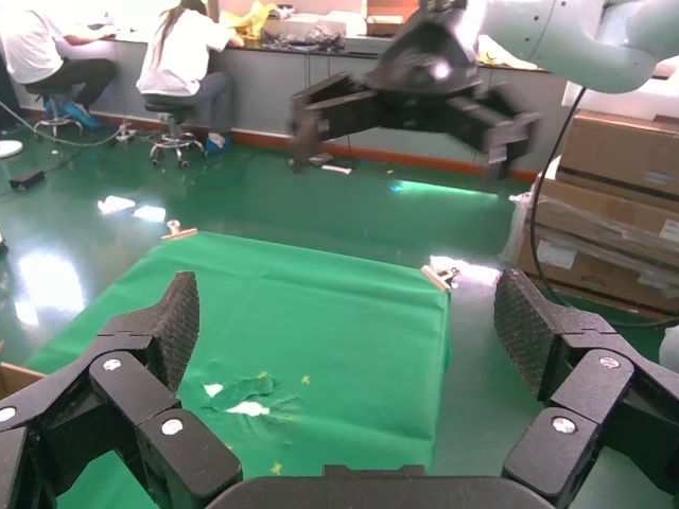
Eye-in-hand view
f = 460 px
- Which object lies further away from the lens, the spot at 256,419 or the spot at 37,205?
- the spot at 37,205
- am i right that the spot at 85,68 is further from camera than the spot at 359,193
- yes
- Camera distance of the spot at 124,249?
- 2.33 metres
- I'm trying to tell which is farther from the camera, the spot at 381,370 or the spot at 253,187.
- the spot at 253,187
